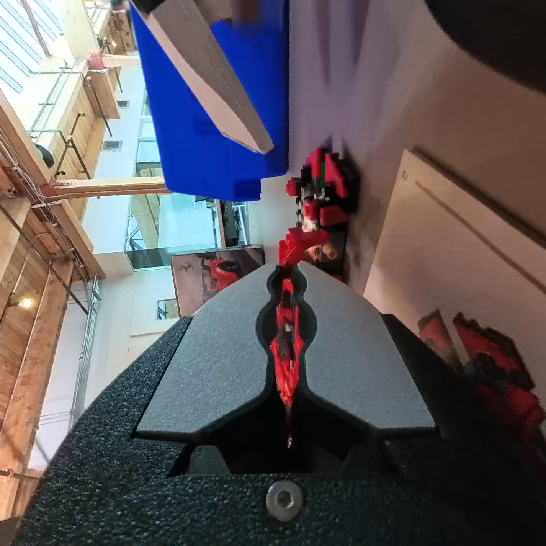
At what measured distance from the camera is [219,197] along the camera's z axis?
0.882 ft

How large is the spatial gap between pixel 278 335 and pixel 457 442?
0.141 meters

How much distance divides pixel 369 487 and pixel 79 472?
0.053 meters

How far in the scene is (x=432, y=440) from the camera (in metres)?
0.059

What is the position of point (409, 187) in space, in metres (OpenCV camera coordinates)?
(0.045, -0.028, 0.100)

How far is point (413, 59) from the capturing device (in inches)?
3.81

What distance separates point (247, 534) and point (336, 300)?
68mm

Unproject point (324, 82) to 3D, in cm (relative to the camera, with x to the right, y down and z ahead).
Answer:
(2.9, -10.3, 17.2)

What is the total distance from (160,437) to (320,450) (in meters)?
0.052

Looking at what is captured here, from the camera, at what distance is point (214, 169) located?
0.257 meters

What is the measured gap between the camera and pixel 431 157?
9.2 centimetres

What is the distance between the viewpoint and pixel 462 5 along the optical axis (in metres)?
0.059

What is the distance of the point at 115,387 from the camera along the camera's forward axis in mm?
74

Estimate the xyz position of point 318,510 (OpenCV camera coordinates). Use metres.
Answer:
(0.007, 0.037, 0.047)

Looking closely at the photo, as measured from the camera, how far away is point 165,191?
4778mm

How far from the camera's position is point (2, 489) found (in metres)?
3.230
